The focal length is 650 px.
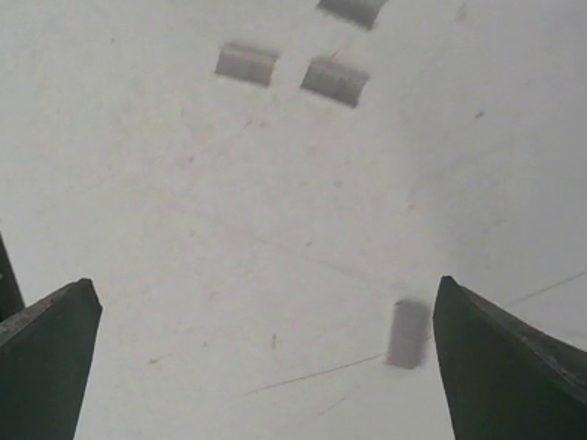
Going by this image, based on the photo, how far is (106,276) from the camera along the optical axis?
306 millimetres

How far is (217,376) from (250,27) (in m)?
0.161

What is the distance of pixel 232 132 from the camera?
29.4 centimetres

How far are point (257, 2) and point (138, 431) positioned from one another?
0.208m

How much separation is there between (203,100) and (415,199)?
0.349ft

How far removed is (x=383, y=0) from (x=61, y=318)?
0.213m

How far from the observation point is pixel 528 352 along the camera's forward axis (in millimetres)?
101

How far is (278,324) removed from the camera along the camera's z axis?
290 millimetres

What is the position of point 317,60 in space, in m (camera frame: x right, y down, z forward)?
(0.010, -0.071, 0.287)

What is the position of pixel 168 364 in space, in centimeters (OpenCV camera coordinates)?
(-5.9, 6.8, 30.0)

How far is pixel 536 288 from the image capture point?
26.9cm

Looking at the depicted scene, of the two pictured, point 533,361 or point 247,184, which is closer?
point 533,361

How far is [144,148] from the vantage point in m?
0.303

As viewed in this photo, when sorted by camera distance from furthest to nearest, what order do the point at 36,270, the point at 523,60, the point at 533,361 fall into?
the point at 36,270, the point at 523,60, the point at 533,361

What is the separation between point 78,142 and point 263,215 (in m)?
0.100

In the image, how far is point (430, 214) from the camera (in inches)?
10.91

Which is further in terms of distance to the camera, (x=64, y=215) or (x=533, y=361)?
(x=64, y=215)

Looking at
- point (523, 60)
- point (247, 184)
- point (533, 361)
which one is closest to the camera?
point (533, 361)

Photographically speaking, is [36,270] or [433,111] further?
[36,270]

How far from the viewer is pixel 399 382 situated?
0.916 feet

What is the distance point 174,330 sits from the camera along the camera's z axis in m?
0.300

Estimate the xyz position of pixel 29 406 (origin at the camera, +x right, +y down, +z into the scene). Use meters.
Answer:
(-0.044, 0.031, 0.105)

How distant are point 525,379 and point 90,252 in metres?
0.249
